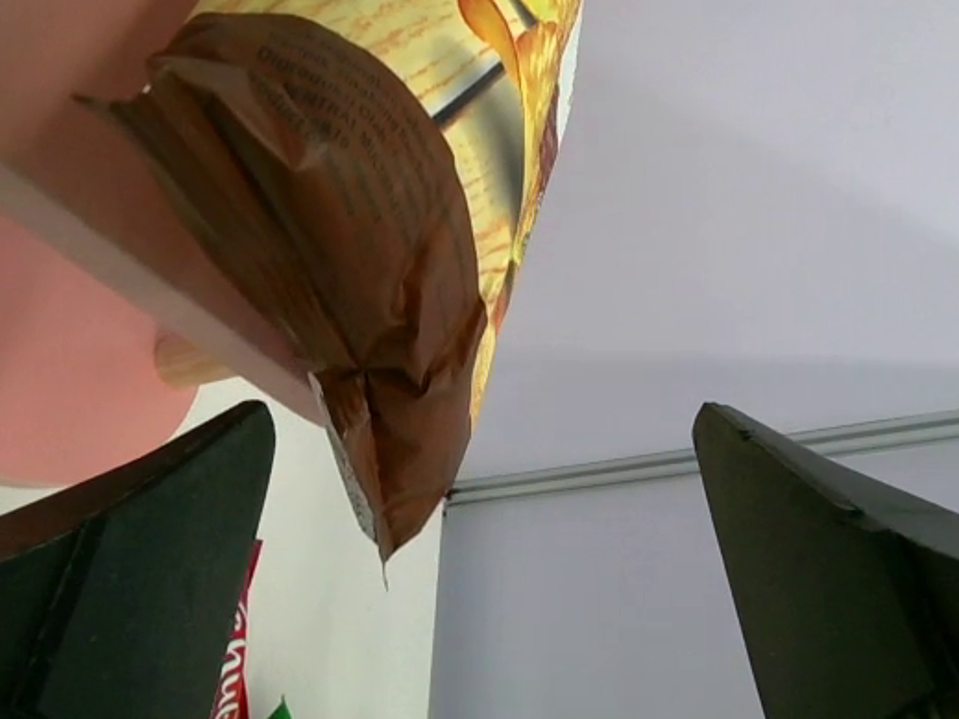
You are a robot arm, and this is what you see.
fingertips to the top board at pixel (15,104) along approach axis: 2 inches
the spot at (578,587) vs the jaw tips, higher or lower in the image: lower
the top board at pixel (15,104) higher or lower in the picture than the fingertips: higher
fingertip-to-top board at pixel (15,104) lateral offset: left: 4 inches
